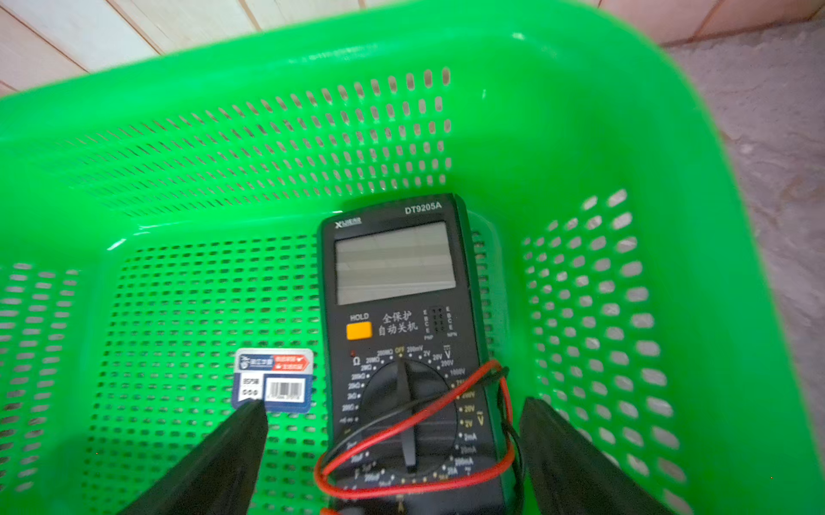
To hold on to the part of the basket seen at x=178, y=165 with a single half-width crop, which side should I cut away, right or left?
Right

If you stood in front of the camera looking at it, would the basket seen at x=178, y=165 be on your left?
No

